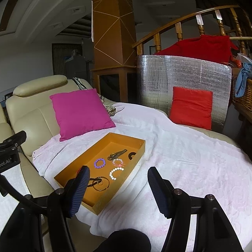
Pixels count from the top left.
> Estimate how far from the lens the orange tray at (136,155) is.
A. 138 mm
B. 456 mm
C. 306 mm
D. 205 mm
B
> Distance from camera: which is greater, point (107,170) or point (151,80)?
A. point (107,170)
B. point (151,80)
B
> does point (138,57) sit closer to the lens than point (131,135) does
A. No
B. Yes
A
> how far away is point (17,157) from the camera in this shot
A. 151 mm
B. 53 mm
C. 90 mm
C
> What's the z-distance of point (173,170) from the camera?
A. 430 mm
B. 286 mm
A
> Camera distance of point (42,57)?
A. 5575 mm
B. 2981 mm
B
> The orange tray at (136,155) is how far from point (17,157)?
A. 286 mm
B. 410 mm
B
